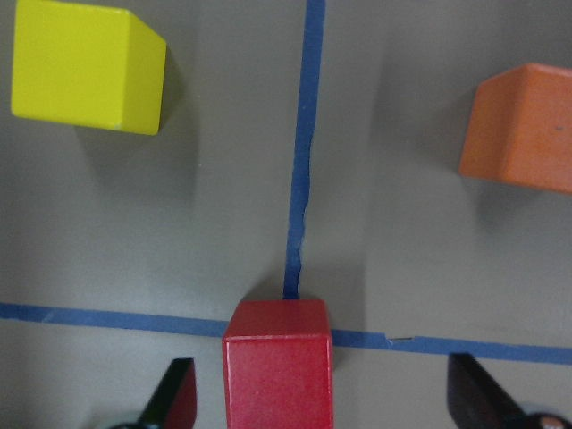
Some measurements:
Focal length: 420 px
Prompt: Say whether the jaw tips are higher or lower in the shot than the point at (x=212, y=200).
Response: Lower

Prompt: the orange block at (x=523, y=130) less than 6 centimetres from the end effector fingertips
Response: No

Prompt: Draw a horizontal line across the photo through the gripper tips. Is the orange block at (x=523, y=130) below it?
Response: No

